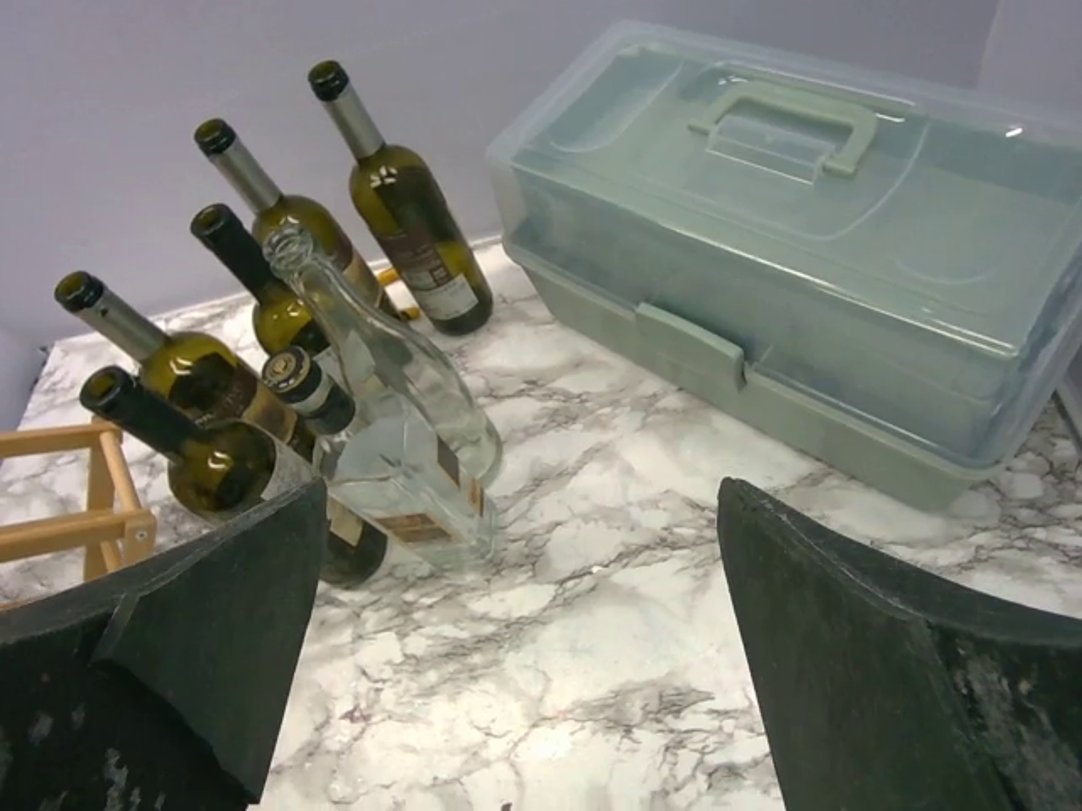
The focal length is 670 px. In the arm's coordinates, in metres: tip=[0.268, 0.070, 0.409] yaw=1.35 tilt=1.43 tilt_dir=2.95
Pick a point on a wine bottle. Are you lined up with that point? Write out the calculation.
Wine bottle: at (369, 342)
Going straight down, the gripper lands at: (684, 717)
Offset right in the image ~ -0.165 m
Offset up in the image ~ 0.215 m
Image right, in the arm's axes = (cos(yaw), sin(yaw)) = (cos(1.35), sin(1.35)) = (0.219, 0.976)
Image up, in the arm's axes = (-sin(yaw), cos(yaw)) = (-0.976, 0.219)
Move = offset right * image right + offset up * image up = -0.165 * (0.219, 0.976) + 0.215 * (-0.976, 0.219) = (-0.246, -0.114) m
Goal = tip + move = (0.268, 0.070) + (-0.246, -0.114) = (0.022, -0.044) m
Length of the move = sqrt((-0.246)**2 + (-0.114)**2) = 0.271 m
Lined up (within 0.02 m)? 0.271 >= 0.02, so no
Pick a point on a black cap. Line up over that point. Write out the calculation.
Black cap: at (76, 291)
Going straight down, the gripper lands at: (684, 717)
Offset right in the image ~ -0.337 m
Offset up in the image ~ 0.234 m
Image right, in the arm's axes = (cos(yaw), sin(yaw)) = (cos(1.35), sin(1.35)) = (0.219, 0.976)
Image up, in the arm's axes = (-sin(yaw), cos(yaw)) = (-0.976, 0.219)
Move = offset right * image right + offset up * image up = -0.337 * (0.219, 0.976) + 0.234 * (-0.976, 0.219) = (-0.302, -0.278) m
Goal = tip + move = (0.268, 0.070) + (-0.302, -0.278) = (-0.034, -0.208) m
Length of the move = sqrt((-0.302)**2 + (-0.278)**2) = 0.410 m
Lined up to begin with (within 0.02 m)? 0.410 >= 0.02, so no
